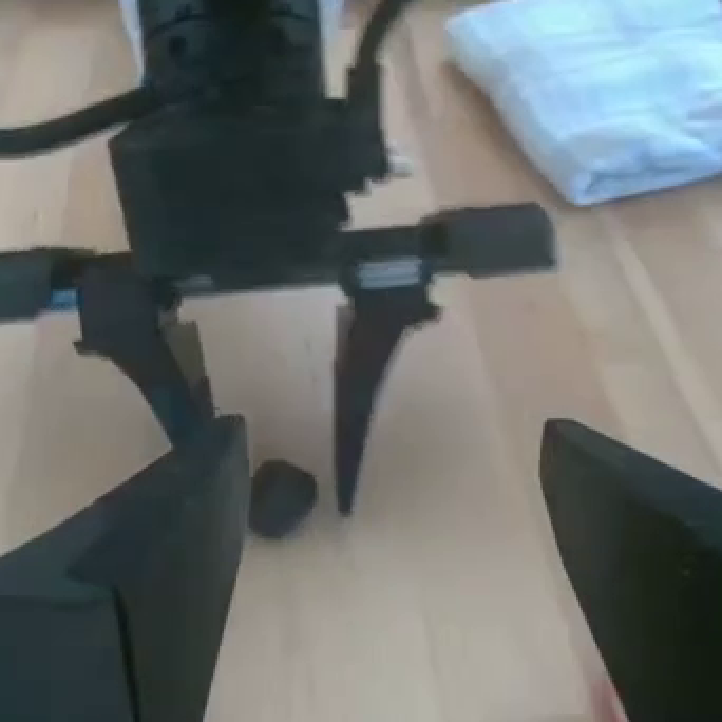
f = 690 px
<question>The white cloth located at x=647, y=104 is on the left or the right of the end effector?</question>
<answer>Right, that's it.</answer>
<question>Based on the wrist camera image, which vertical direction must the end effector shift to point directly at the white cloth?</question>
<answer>Nudge it up.</answer>
